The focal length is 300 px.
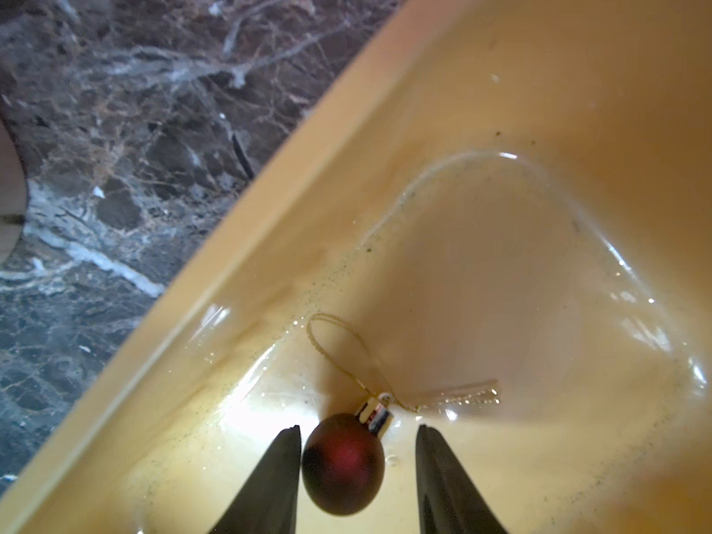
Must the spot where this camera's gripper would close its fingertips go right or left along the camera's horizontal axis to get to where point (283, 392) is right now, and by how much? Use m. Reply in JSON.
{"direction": "left", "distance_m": 0.028}

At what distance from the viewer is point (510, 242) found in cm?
10.2

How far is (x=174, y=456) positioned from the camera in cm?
11.7

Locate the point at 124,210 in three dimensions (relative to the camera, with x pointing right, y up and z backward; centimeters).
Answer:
(-8.3, 1.9, -10.7)

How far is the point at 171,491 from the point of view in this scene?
120 millimetres

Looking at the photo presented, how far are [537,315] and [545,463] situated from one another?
55 millimetres

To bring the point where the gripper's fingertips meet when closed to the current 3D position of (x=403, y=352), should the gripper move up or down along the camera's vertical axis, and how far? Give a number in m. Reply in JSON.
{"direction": "up", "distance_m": 0.024}

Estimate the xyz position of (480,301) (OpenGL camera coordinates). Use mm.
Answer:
(44, -11, -105)

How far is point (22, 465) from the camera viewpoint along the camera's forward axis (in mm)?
123

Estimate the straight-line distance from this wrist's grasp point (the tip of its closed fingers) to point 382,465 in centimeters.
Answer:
1.2

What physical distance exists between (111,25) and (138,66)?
1.4 cm

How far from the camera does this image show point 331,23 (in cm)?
9.7

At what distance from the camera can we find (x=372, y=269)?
10.5cm

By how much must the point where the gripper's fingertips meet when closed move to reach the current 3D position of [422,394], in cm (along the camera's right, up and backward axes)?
(2.4, 0.9, -1.7)

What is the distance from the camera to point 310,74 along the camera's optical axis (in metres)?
0.099

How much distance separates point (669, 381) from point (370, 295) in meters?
0.111

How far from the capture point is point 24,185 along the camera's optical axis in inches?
4.19

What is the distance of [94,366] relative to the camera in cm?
11.6

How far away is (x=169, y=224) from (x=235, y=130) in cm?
3.9

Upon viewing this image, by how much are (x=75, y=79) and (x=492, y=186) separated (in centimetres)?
14.3

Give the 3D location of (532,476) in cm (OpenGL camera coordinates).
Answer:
(6.8, -7.5, -11.3)

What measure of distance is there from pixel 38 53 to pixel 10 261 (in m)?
0.069
